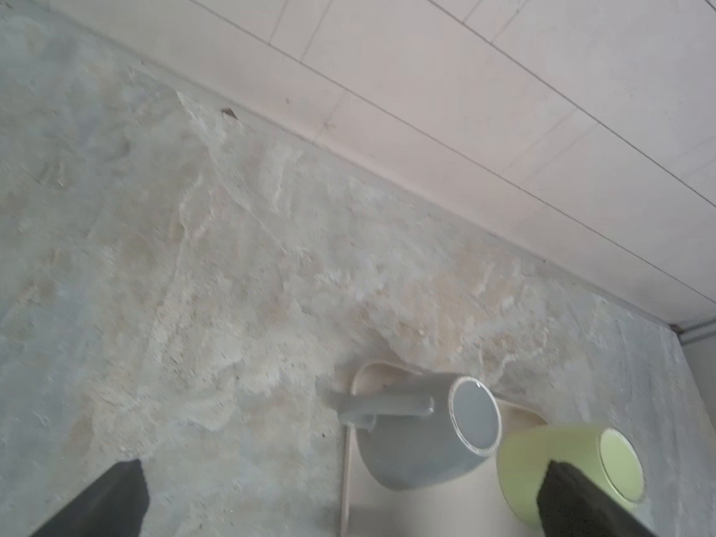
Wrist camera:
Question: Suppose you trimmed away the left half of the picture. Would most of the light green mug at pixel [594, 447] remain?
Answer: yes

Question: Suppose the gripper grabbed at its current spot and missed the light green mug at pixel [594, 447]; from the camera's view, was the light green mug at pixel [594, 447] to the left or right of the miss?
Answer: right

